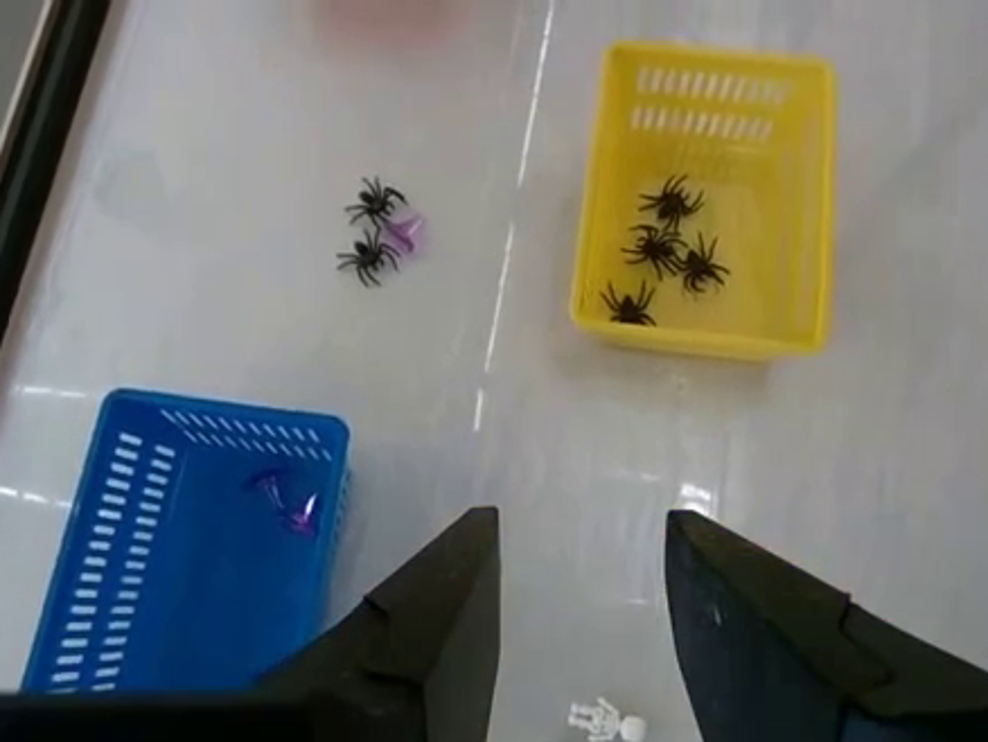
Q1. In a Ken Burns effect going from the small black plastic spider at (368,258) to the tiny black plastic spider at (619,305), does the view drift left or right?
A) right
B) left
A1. A

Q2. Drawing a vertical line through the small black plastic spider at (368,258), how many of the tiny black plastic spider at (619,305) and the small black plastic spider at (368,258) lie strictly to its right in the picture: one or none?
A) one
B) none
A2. A

